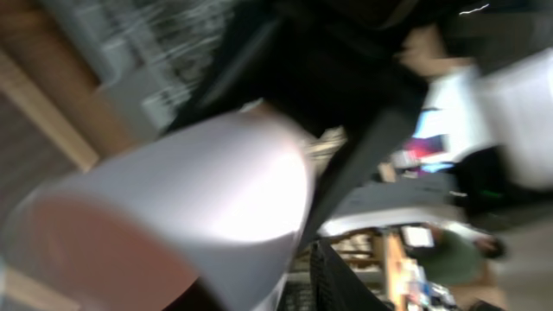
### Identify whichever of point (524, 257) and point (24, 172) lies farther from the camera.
When point (524, 257) and point (24, 172) are compared by camera distance, the farther is point (524, 257).

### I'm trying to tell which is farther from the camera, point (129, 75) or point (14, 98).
Of point (129, 75) and point (14, 98), the camera is farther from point (129, 75).

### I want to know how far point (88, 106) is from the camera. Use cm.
From the lens, point (88, 106) is about 32.9 centimeters away.

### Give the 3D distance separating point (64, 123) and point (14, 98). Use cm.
A string stretched from point (64, 123) to point (14, 98) would measure 4.5 centimeters.

